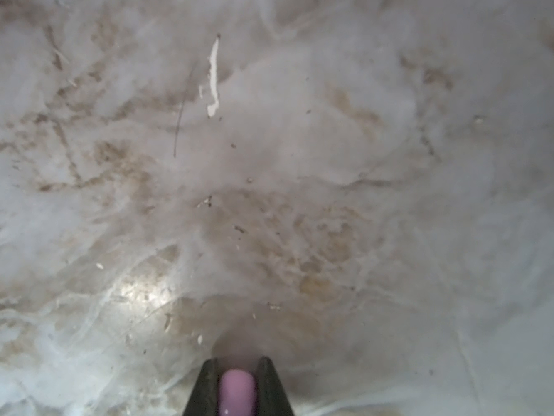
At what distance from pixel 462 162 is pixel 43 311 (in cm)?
13.9

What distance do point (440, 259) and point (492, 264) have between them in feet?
0.05

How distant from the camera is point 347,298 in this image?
9.3 cm

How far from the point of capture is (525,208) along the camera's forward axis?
0.305 feet

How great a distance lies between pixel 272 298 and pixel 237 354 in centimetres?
2.3

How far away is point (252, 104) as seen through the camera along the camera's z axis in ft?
0.26

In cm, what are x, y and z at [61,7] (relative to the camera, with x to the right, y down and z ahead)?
(-5.9, -5.1, 6.9)

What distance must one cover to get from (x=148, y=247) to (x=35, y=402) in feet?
0.24

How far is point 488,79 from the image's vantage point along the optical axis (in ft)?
0.28

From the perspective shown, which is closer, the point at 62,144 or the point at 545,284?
the point at 62,144

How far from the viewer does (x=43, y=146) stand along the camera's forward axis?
0.07m

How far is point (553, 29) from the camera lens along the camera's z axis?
0.276 ft

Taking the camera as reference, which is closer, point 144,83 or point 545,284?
point 144,83

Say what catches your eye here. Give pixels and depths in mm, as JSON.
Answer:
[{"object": "marble table", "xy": [320, 140], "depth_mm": 83}, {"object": "lilac earbud", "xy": [236, 403], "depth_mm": 76}]

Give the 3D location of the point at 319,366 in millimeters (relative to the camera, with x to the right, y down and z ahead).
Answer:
(14, 51, 97)

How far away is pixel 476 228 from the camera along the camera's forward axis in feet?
0.30

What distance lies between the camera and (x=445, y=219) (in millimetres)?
91
